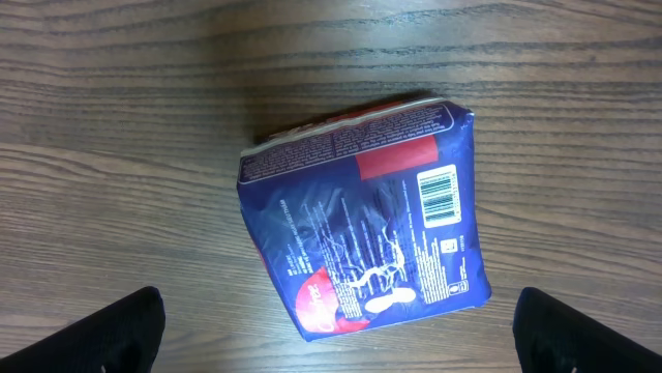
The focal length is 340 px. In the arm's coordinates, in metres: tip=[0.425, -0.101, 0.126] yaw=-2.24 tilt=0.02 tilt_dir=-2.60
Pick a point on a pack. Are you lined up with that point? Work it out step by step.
Pack: at (355, 184)
Going straight down, the gripper lands at: (327, 188)
Gap right in the image ≈ 0.013 m
Gap up in the image ≈ 0.003 m
Image right, in the arm's axes = (cos(yaw), sin(yaw)) = (cos(-2.24), sin(-2.24)) = (-0.620, -0.784)
Image up, in the arm's axes = (-sin(yaw), cos(yaw)) = (0.784, -0.620)
Move = gap right · image right + gap up · image up = 0.013 · (-0.620, -0.784) + 0.003 · (0.784, -0.620) = (-0.006, -0.012) m
Goal = tip + move = (0.425, -0.101) + (-0.006, -0.012) = (0.419, -0.113) m
Distance to move = √((-0.006)² + (-0.012)²) = 0.013 m
Lined up (within 0.02 m)? 0.013 < 0.02, so yes
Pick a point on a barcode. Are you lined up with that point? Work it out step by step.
Barcode: at (438, 180)
Going straight down, the gripper lands at: (327, 188)
Gap right in the image ≈ 0.053 m
Gap up in the image ≈ 0.005 m
Image right, in the arm's axes = (cos(yaw), sin(yaw)) = (cos(-2.24), sin(-2.24)) = (-0.620, -0.784)
Image up, in the arm's axes = (-sin(yaw), cos(yaw)) = (0.784, -0.620)
Move = gap right · image right + gap up · image up = 0.053 · (-0.620, -0.784) + 0.005 · (0.784, -0.620) = (-0.029, -0.045) m
Goal = tip + move = (0.425, -0.101) + (-0.029, -0.045) = (0.396, -0.146) m
Distance to move = √((-0.029)² + (-0.045)²) = 0.054 m
Lined up (within 0.02 m)? 0.054 ≥ 0.02, so no
